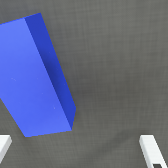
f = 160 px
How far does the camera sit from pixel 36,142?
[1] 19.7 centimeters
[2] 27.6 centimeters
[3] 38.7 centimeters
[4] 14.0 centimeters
[4] 14.0 centimeters
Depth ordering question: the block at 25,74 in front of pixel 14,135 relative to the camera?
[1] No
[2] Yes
[2] Yes
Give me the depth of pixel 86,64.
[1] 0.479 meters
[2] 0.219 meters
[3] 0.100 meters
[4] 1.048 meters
[3] 0.100 meters
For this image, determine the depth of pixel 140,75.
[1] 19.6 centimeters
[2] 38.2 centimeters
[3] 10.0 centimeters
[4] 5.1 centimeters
[3] 10.0 centimeters
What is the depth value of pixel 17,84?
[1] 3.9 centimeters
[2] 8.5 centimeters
[2] 8.5 centimeters
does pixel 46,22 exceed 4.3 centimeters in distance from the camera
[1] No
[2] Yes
[2] Yes
